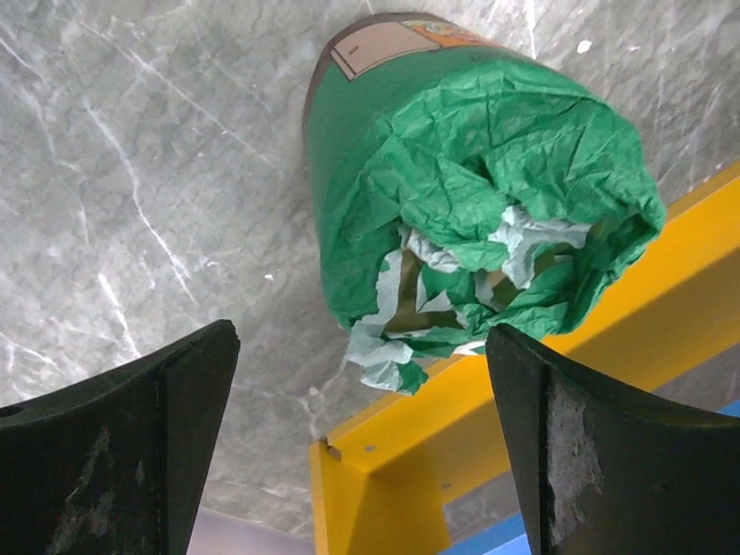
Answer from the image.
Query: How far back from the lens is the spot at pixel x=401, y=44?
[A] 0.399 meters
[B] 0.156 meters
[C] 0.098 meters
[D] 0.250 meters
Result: B
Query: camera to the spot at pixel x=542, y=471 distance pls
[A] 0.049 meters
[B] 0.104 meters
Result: B
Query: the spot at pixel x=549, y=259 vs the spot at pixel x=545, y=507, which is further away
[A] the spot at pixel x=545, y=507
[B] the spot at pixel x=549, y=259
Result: B
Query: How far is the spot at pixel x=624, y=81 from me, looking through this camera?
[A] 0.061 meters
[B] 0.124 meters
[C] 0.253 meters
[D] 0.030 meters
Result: C
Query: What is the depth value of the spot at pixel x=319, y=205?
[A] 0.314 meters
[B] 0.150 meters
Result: B
